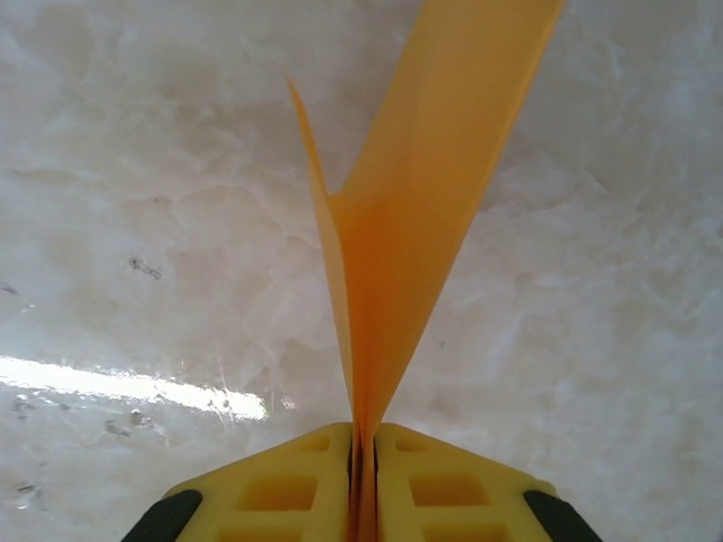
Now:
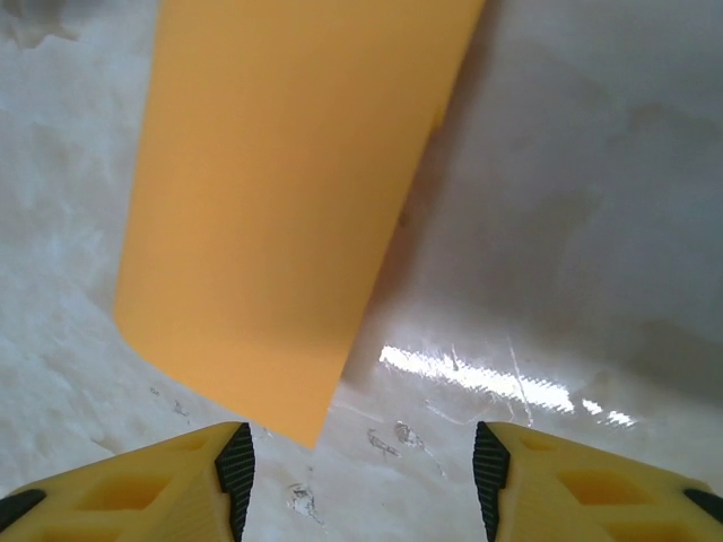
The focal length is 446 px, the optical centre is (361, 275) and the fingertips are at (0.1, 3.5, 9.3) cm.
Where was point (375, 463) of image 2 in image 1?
[110, 446]
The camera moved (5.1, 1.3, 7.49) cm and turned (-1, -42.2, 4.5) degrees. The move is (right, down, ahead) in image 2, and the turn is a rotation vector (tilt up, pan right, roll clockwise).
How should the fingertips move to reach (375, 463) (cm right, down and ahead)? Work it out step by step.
Same point in image 1: (110, 446)
Lens distortion: small
With the camera's turn undone = (110, 446) rotated by (1, 42.2, -4.5) degrees = (475, 425)
Disparity in x = 475 − 375 = 100 px
Pixels from centre = 475 − 361 = 114 px
Depth = (focal length × move right − pixels from centre × move ahead) / disparity = (446 × 5.1 − 114 × 7.49) / 100 = (2274.6 − 853.86) / 100 = 1420.74 / 100 = 14.2 cm
Right of the camera = (x − centre x) × depth / focal length = (375 − 361) × 14.2 / 446 = 0.4 cm
Down from the camera = (y − centre y) × depth / focal length = (463 − 275) × 14.2 / 446 = 6.0 cm
From the fingertips = (right, down, depth) − fingertips = (0.4, 6.0, 14.2) − (0.1, 3.5, 9.3) = (0.3, 2.5, 4.9) cm
Is that point where the fingertips would close? no
